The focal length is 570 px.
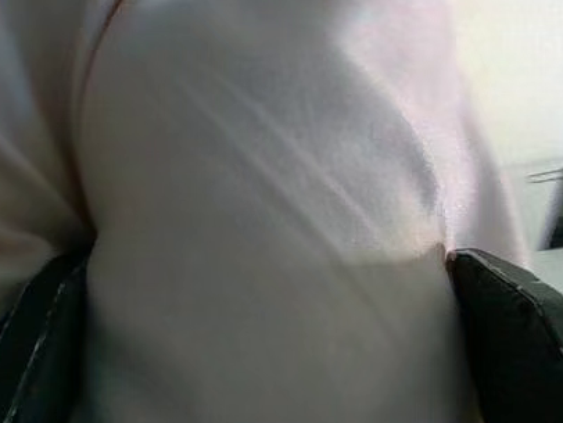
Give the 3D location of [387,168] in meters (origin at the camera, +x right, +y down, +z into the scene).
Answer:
(0.018, -0.007, 0.097)

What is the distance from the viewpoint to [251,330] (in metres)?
0.080

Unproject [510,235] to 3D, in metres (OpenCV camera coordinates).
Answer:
(0.054, 0.006, 0.139)

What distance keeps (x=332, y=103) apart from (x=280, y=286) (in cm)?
3.2

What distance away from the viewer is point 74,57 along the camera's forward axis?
9.7cm

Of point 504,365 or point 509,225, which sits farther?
point 509,225

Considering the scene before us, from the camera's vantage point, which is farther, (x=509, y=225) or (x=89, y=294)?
(x=509, y=225)

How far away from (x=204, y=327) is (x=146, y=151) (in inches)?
1.21

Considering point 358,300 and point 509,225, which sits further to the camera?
point 509,225

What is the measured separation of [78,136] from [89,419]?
48mm

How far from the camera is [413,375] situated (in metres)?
0.086

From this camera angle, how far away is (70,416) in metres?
0.080

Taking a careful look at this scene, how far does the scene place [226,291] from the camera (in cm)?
8.2

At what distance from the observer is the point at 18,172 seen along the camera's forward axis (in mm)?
88

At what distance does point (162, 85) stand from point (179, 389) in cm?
4.8

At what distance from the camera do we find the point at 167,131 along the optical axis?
9.0 centimetres

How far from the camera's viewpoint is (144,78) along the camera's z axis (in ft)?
0.306

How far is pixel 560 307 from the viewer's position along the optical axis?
3.28 inches

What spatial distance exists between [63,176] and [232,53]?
0.037 m

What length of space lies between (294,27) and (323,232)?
1.49 inches

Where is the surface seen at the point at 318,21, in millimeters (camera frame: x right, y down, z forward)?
(6, -34, 101)
